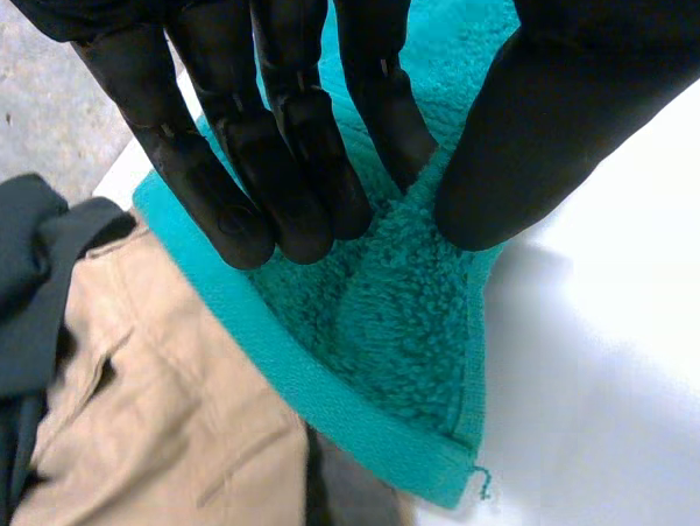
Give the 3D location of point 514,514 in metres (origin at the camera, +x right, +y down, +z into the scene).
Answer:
(0.039, 0.060, 0.107)

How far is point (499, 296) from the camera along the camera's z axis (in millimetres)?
129

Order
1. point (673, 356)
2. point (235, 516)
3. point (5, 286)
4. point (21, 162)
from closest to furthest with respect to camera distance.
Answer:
point (673, 356) → point (235, 516) → point (5, 286) → point (21, 162)

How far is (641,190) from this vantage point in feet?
0.405

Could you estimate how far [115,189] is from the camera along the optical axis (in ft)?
1.468

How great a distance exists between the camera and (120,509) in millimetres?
162

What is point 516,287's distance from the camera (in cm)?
12.7

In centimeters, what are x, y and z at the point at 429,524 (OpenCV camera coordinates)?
(2.0, 6.7, 11.5)

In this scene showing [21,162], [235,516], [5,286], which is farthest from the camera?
[21,162]

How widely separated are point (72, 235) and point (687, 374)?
9.78 inches

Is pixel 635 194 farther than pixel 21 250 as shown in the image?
No

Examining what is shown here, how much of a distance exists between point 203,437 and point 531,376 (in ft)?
0.371

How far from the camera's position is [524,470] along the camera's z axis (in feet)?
0.361

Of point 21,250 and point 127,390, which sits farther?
point 21,250

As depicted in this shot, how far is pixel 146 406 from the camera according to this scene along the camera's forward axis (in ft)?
0.528

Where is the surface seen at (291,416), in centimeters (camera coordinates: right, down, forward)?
(-1.8, 4.7, 14.0)

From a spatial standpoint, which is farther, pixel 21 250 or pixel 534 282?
pixel 21 250

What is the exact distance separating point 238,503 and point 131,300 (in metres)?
0.086

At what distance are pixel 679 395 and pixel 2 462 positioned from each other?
238 millimetres

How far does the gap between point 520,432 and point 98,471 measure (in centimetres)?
14.7

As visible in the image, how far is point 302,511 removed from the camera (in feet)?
0.405

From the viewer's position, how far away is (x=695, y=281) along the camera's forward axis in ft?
0.354

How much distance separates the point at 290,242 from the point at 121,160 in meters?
0.456
